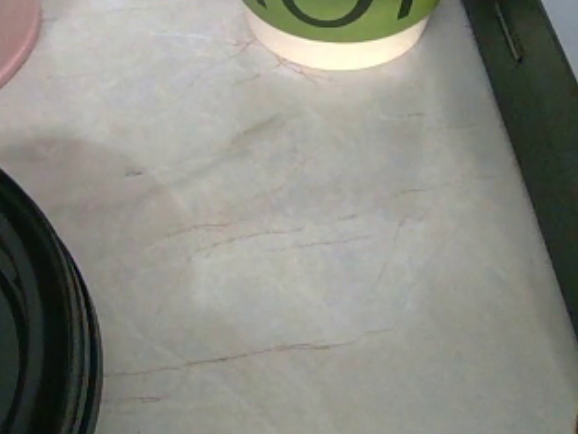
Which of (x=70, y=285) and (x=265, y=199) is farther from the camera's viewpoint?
(x=265, y=199)

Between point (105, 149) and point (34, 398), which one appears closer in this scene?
point (34, 398)

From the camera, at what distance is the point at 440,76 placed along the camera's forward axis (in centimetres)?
22.1

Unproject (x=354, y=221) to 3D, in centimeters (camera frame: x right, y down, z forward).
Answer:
(1.6, 0.1, 19.1)

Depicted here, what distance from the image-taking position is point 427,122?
0.691 feet

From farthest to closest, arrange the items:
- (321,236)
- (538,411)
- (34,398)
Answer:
(321,236) → (538,411) → (34,398)

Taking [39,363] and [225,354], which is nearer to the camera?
[39,363]

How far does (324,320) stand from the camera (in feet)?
0.58

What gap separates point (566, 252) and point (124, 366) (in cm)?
10.5

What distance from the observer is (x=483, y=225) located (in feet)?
0.63

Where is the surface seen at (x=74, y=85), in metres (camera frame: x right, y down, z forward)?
(-0.066, -0.040, 0.216)

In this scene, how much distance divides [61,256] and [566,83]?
0.380 feet

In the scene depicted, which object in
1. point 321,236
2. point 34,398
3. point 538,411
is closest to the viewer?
point 34,398

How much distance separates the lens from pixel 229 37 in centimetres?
22.8

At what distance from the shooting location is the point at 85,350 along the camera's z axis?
0.430 feet

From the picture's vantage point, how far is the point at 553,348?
17.4cm

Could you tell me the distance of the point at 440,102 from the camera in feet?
0.70

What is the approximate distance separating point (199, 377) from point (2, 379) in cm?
4.5

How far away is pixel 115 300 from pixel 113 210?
27mm

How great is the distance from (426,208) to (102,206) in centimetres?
8.6

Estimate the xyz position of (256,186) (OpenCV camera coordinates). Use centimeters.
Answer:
(-0.9, -0.8, 19.6)

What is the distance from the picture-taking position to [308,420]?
0.16m

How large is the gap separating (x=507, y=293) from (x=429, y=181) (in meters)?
0.04
